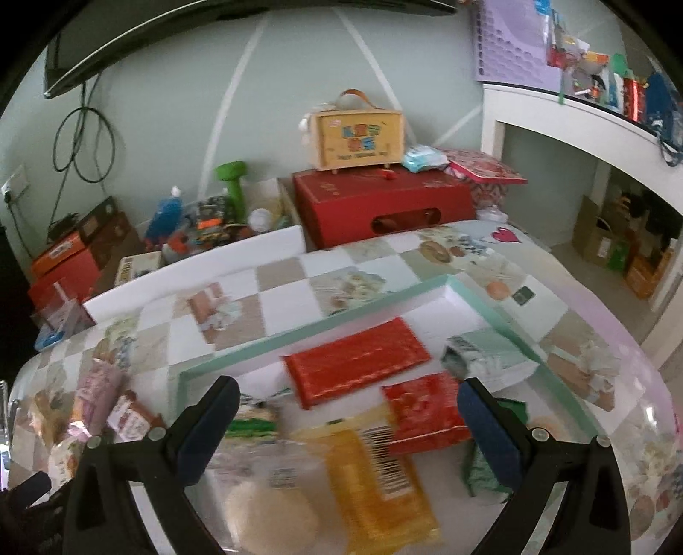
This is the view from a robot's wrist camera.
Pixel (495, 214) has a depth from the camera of 526mm.
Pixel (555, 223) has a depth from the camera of 1018mm.
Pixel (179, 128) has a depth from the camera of 406mm.
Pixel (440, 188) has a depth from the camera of 449mm.
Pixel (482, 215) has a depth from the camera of 525mm.
